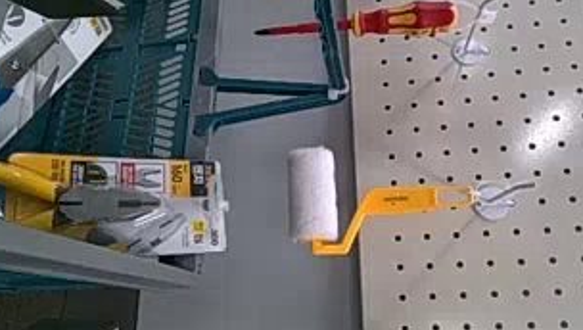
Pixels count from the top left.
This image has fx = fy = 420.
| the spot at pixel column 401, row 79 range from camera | 0.464 m |
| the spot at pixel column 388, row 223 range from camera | 0.421 m |
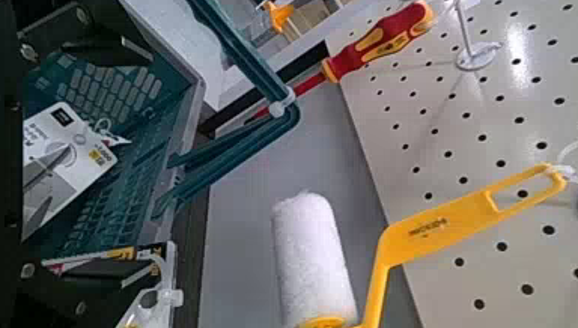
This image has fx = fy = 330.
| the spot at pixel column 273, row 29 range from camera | 0.421 m |
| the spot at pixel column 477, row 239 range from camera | 0.222 m |
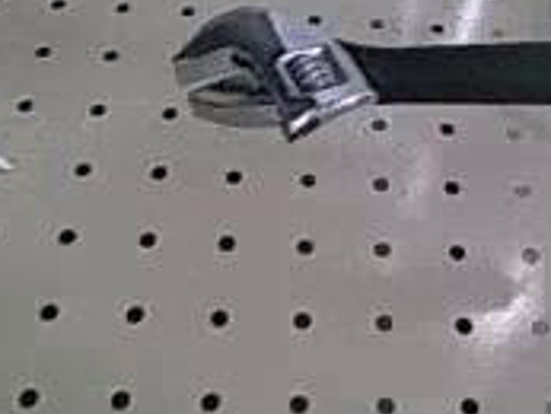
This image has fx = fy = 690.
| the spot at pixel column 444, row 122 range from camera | 0.288 m |
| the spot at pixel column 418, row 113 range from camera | 0.290 m |
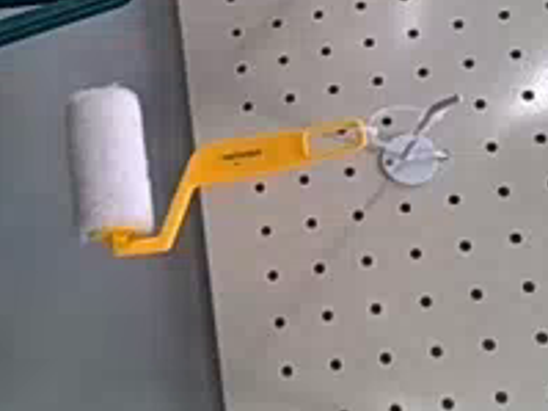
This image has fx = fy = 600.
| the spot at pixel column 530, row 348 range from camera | 0.352 m |
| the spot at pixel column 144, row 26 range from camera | 0.464 m |
